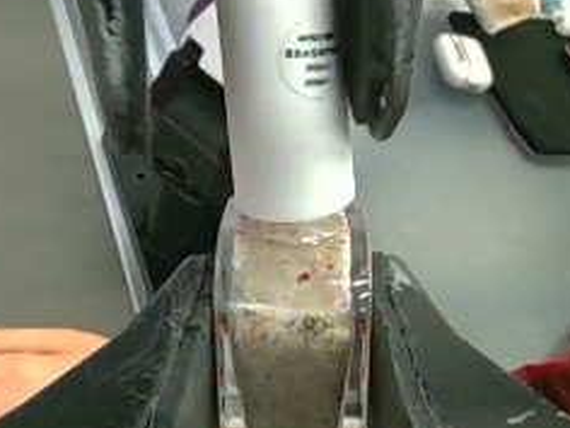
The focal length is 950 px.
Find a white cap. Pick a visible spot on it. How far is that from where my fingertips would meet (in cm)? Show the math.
Where the fingertips would meet: pixel (293, 278), depth ≈ 14.9 cm
White cap: pixel (288, 129), depth ≈ 11.5 cm
Forward = object depth - fingertip depth = 11.5 - 14.9 = -3.4 cm
Right of the fingertips ≈ -0.1 cm
Down from the fingertips ≈ -2.2 cm
Distance = √(forward² + right² + down²) = √((-3.4)² + (-0.1)² + (-2.2)²) = 4.1 cm
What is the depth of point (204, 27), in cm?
47.9
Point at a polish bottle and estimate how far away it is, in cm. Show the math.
Position in the image: (293, 257)
Edge pixels: (220, 232), (365, 232)
Apparent size = 365 - 220 = 145 px
Actual size ≈ 1.9 cm
Depth = focal length · actual size / apparent size = 950 · 1.9 / 145 = 12.4 cm
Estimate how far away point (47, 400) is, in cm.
9.0
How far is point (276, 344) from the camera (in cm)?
11.6
